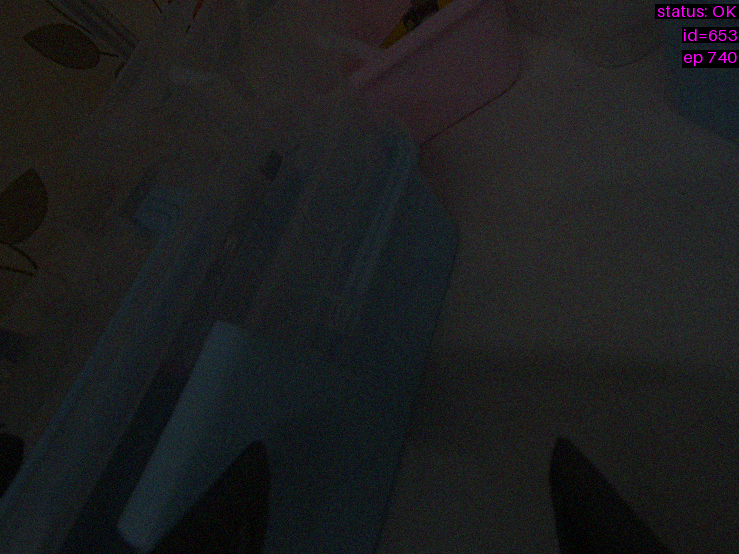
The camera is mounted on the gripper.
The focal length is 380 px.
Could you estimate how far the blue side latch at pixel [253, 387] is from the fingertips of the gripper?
4.0 centimetres.
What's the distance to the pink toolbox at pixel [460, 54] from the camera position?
23.4 centimetres.
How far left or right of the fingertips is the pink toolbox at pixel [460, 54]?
Right: 3.9 centimetres.
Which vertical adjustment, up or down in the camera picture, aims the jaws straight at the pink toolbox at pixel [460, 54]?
Up.
